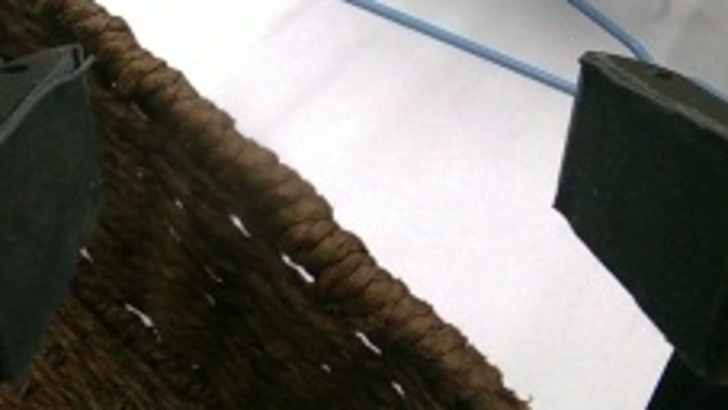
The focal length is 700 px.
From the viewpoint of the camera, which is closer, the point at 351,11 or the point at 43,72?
the point at 43,72

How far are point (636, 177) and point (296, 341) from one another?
0.069m

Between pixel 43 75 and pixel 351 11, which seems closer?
pixel 43 75

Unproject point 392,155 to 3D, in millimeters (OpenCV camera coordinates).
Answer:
(11, -20, 281)

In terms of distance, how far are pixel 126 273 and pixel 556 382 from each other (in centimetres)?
15.4

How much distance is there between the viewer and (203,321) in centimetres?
16.6

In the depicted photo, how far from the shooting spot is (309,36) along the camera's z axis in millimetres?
298

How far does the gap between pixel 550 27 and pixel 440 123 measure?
98mm

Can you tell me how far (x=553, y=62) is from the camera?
0.341m

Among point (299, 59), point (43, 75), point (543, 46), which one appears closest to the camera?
point (43, 75)

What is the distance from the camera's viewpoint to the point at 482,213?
281mm

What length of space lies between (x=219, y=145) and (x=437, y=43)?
0.224 meters

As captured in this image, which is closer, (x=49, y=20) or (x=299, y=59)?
(x=49, y=20)

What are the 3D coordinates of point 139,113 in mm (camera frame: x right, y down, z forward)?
(-42, -17, 126)

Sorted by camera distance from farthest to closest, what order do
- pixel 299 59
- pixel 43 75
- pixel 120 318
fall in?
pixel 299 59 → pixel 120 318 → pixel 43 75

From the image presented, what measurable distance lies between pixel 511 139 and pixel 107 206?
0.191m

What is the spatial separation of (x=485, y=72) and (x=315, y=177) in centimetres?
10.7

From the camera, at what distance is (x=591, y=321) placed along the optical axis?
0.273 metres

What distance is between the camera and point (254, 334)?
14.8 centimetres

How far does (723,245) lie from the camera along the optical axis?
0.085m

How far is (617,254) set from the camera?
10.6 centimetres

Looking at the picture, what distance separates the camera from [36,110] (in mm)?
84

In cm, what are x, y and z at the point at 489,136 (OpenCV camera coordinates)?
(5.2, -3.0, 30.3)
